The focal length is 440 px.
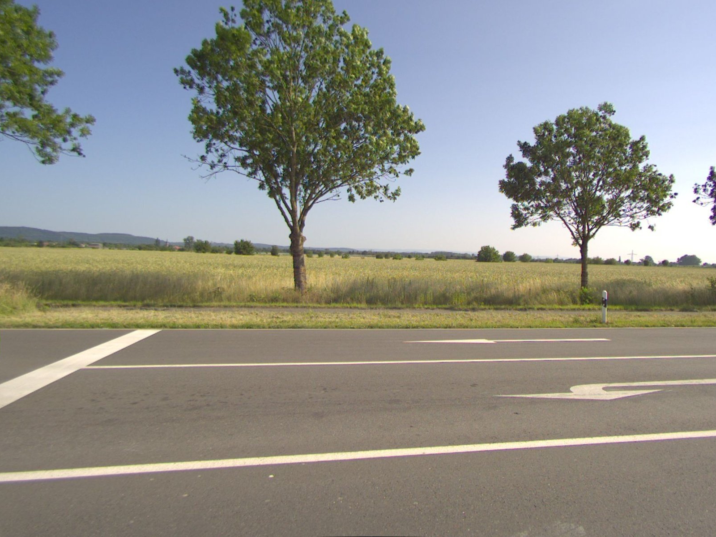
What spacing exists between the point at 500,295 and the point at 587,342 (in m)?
13.2

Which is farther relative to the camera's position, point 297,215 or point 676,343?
point 297,215

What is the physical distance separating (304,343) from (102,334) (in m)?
3.91

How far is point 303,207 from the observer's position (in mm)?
20317

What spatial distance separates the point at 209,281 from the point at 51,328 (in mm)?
13143

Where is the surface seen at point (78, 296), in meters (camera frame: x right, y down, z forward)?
(-11.01, 1.08, 17.78)

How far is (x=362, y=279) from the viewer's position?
24535mm

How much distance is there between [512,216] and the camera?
23752 millimetres

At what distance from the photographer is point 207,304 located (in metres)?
17.3

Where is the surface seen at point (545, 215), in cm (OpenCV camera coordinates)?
(1083, -295, 2509)

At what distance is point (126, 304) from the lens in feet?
54.9

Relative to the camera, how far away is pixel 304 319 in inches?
461

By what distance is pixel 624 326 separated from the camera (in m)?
12.1

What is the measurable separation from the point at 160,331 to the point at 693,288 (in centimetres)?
2807

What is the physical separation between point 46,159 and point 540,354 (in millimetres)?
21617

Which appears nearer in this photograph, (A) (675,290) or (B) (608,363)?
(B) (608,363)

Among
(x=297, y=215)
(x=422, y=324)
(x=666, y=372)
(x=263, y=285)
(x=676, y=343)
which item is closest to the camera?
(x=666, y=372)

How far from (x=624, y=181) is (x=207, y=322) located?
63.9 feet

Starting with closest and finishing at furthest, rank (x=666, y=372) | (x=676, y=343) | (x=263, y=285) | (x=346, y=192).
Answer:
(x=666, y=372), (x=676, y=343), (x=263, y=285), (x=346, y=192)

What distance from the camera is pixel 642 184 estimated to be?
1895cm

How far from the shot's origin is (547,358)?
23.4 ft

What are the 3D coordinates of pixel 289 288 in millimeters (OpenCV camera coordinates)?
(-2976, 827, 19254)

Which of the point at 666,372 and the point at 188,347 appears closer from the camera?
the point at 666,372
